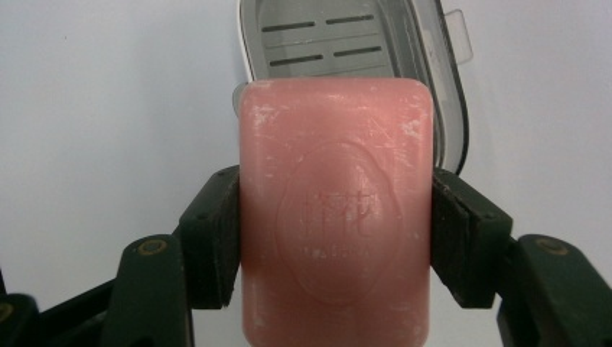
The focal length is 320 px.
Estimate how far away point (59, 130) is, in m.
0.193
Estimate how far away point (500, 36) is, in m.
0.180
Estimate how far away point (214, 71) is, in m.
0.189
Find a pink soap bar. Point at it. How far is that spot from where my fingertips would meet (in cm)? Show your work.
Where the fingertips would meet: at (330, 191), depth ≈ 11.2 cm
Pink soap bar: at (337, 133), depth ≈ 6.8 cm
Forward = object depth - fingertip depth = 6.8 - 11.2 = -4.4 cm
Right of the fingertips ≈ -0.2 cm
Down from the fingertips ≈ -1.5 cm
Straight-line distance = √(forward² + right² + down²) = √((-4.4)² + (-0.2)² + (-1.5)²) = 4.7 cm
